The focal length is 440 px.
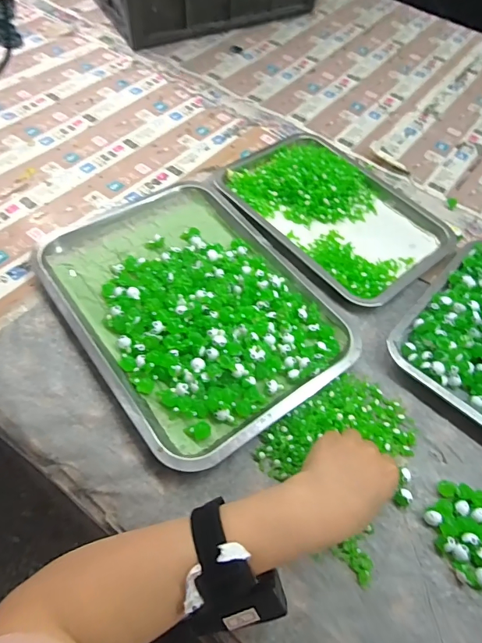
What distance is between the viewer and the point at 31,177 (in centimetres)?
62.8

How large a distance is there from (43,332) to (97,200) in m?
0.220

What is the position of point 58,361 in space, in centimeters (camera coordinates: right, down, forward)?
(-19.6, 4.3, 47.1)

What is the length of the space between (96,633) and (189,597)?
0.058 metres

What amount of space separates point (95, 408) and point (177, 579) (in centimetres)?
20.7

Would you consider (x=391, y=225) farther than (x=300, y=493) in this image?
Yes

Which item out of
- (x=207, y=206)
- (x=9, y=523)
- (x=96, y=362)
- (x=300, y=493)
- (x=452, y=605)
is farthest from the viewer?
(x=9, y=523)

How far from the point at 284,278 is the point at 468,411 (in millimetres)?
245

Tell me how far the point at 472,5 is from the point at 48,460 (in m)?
1.635

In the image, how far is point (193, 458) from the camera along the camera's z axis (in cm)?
41.4

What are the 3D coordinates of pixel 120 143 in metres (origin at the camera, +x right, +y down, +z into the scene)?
(-0.189, -0.280, 0.686)

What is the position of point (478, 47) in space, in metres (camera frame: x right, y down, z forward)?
(0.503, -0.580, 0.926)

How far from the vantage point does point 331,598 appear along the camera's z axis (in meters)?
0.365

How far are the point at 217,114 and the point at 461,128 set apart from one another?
1.402 feet

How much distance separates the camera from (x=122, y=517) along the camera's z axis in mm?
388

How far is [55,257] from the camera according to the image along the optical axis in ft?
1.764

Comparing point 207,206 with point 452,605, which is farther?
point 207,206

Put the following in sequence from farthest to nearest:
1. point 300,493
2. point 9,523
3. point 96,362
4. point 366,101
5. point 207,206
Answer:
1. point 9,523
2. point 366,101
3. point 207,206
4. point 96,362
5. point 300,493

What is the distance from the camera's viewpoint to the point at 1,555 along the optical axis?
0.985 metres

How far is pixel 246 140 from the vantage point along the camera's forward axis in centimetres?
71.2

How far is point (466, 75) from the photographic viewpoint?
2.831 feet

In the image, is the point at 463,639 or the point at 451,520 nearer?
the point at 463,639

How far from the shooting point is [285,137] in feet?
2.346
